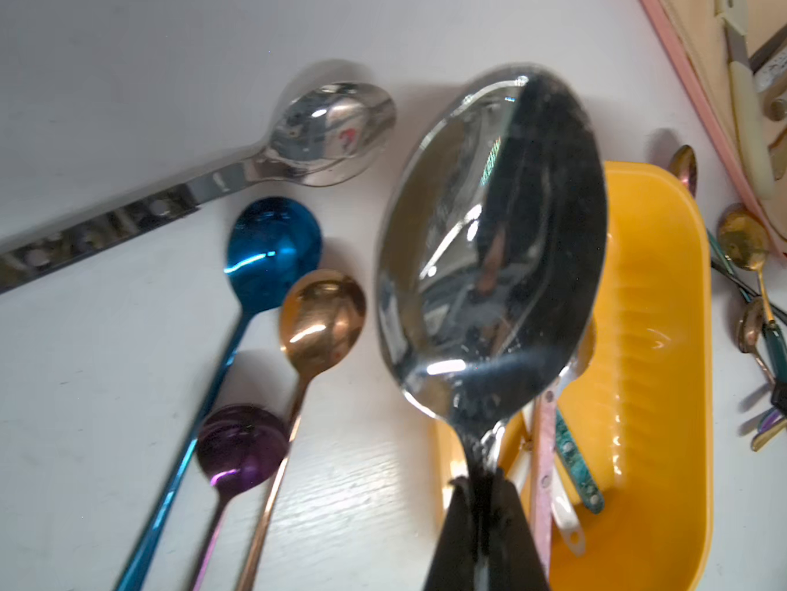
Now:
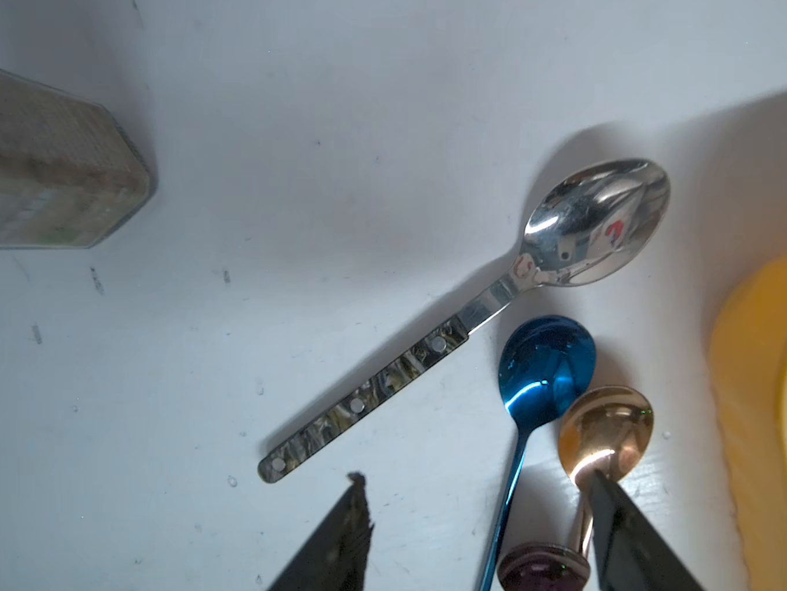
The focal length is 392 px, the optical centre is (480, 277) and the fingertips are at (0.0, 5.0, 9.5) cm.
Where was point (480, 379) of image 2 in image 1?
[208, 260]
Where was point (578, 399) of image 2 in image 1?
[302, 277]
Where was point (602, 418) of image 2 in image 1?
[318, 292]
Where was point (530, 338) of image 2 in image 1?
[256, 209]
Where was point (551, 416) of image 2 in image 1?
[275, 292]
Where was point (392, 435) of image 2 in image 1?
[84, 302]
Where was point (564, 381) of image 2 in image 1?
[288, 253]
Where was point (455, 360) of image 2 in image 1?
[179, 234]
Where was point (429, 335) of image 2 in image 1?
[149, 197]
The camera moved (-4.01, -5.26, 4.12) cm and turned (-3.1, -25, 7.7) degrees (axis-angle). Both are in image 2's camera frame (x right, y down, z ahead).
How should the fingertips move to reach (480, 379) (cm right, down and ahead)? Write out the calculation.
Same point in image 1: (208, 260)
Lens distortion: small
With the camera's turn undone = (208, 260) rotated by (3.1, 25, -7.7) degrees = (411, 263)
Parallax in y = 263 − 379 = -116 px
Pixels from centre = 263 − 277 = -14 px
Depth = (focal length × move down − pixels from centre × move ahead) ÷ parallax = (392 × (-5.26) − (-14) × 4.12) ÷ (-116) = (-2061.92 − (-57.68)) ÷ (-116) = -2004.24 ÷ (-116) = 17.3 cm
Right of the camera ≈ 0.0 cm
Down from the camera ≈ 4.2 cm
Offset = (right, down, depth) − fingertips = (0.0, 4.2, 17.3) − (0.0, 5.0, 9.5) = (0.0, -0.8, 7.8) cm
Is that point where the fingertips would close? no
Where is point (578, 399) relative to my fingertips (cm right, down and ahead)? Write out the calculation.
Same point in image 1: (302, 277)
Lens distortion: small
With the camera's turn undone = (302, 277) rotated by (3.1, 25, -7.7) degrees = (484, 267)
Parallax in y = 267 − 399 = -132 px
Pixels from centre = 267 − 277 = -10 px
Depth = (focal length × move down − pixels from centre × move ahead) ÷ parallax = (392 × (-5.26) − (-10) × 4.12) ÷ (-132) = (-2061.92 − (-41.2)) ÷ (-132) = -2020.72 ÷ (-132) = 15.3 cm
Right of the camera ≈ 3.8 cm
Down from the camera ≈ 4.5 cm
Offset = (right, down, depth) − fingertips = (3.8, 4.5, 15.3) − (0.0, 5.0, 9.5) = (3.8, -0.5, 5.8) cm
Is that point where the fingertips would close? no
